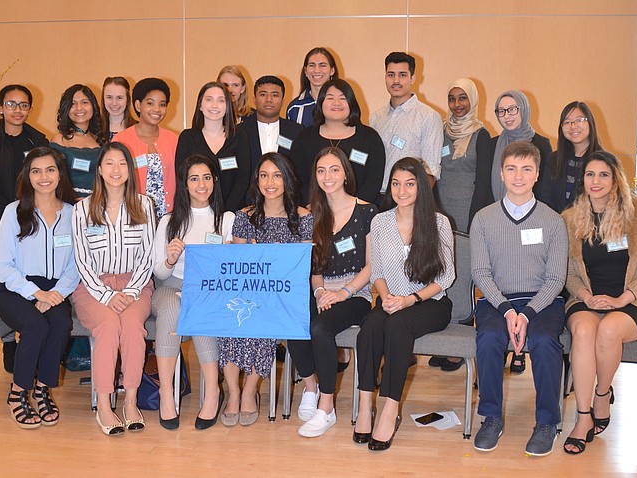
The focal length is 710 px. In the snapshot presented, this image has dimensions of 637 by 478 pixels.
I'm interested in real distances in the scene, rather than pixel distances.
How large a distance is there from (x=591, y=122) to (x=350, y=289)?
1768 millimetres

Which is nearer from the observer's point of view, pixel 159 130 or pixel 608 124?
pixel 159 130

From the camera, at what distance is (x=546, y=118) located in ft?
24.3

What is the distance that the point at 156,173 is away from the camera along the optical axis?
4613 mm

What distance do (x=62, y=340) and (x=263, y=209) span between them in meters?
1.30

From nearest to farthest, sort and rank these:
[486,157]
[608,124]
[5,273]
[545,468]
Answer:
[545,468] < [5,273] < [486,157] < [608,124]

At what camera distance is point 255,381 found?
3881mm

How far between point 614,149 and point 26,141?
18.4ft

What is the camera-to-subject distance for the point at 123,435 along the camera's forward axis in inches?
144

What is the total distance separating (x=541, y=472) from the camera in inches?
128

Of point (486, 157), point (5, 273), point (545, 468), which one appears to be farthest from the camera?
point (486, 157)

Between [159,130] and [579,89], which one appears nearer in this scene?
[159,130]

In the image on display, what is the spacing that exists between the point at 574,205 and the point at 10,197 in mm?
3617

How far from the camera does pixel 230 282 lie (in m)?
3.76

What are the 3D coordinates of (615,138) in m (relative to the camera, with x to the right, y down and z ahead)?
(3.04, -1.03, 7.30)

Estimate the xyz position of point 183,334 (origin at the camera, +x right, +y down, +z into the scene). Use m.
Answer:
(-0.70, 0.50, 3.70)

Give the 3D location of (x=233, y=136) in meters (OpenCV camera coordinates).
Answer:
(-0.54, -0.65, 4.54)

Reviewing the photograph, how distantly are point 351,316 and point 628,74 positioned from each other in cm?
493

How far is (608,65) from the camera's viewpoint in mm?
7225

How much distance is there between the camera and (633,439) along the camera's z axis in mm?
3652

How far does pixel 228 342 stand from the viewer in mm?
3832

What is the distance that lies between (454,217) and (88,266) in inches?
93.9
